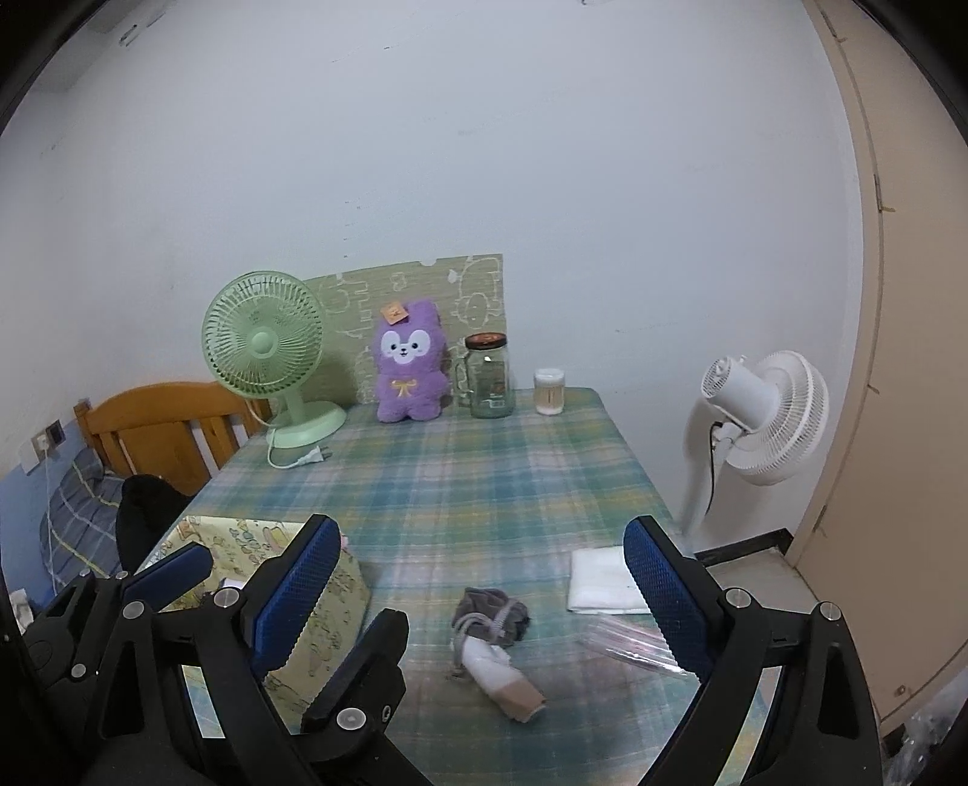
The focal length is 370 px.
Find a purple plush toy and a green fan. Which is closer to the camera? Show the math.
Purple plush toy: at (408, 350), depth ≈ 65.6 cm
Green fan: at (264, 323), depth ≈ 50.9 cm
Compare the depths: 50.9 < 65.6
Answer: green fan
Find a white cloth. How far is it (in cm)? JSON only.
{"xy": [603, 585], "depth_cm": 29.8}
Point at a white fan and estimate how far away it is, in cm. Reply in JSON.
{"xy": [774, 405], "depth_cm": 56.5}
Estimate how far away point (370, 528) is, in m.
0.43
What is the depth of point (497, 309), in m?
0.71
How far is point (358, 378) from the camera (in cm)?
76.9
